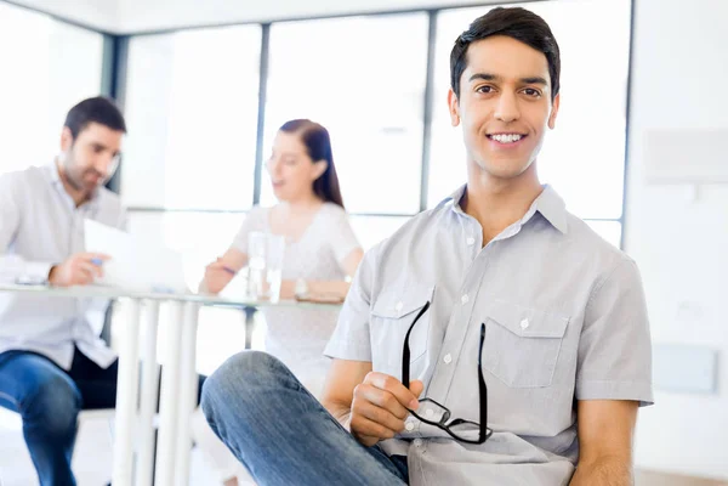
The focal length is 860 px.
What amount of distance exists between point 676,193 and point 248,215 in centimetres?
214

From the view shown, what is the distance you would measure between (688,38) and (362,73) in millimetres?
1736

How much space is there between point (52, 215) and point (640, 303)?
2017 mm

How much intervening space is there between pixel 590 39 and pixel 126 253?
2.93 meters

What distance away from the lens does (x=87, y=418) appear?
241cm

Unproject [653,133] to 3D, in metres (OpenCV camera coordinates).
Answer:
(1.36, -0.52, 4.07)

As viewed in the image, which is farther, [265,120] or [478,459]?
[265,120]

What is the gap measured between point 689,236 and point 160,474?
2.82m

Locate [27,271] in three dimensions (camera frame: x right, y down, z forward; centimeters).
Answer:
(-85, 7, 218)

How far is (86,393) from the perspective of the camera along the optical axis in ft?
8.15

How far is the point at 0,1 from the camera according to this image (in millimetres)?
4855

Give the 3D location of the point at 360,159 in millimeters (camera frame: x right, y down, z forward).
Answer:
(-17, -464, 4824)

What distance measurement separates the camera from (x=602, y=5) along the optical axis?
14.0ft

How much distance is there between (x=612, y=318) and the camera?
47.0 inches

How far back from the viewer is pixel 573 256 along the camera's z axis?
1255 millimetres

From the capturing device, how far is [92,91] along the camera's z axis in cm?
556

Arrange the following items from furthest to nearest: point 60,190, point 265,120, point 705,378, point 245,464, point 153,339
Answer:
point 265,120 > point 705,378 > point 60,190 > point 153,339 > point 245,464

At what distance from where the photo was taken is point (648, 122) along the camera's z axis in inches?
162

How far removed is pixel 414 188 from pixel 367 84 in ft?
2.19

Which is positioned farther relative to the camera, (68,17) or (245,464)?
(68,17)

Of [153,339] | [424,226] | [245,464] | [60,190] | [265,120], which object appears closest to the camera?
[245,464]

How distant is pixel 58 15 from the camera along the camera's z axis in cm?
520

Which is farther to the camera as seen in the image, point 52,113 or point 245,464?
point 52,113
